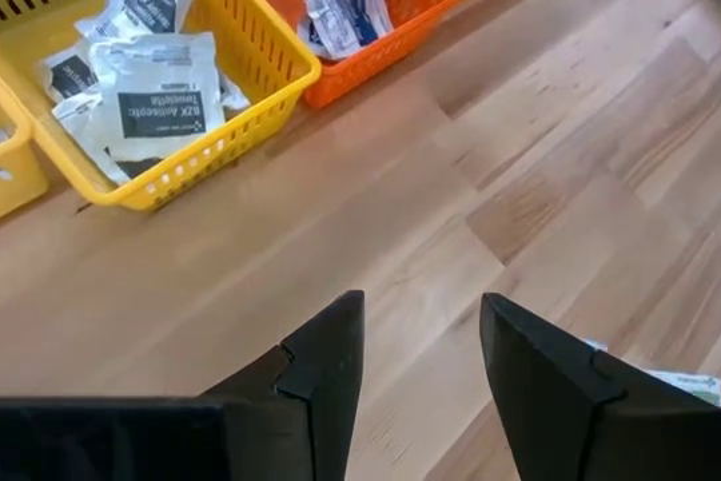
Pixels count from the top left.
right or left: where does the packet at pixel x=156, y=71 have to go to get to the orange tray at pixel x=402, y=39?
right
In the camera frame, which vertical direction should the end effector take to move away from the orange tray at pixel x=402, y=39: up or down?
down
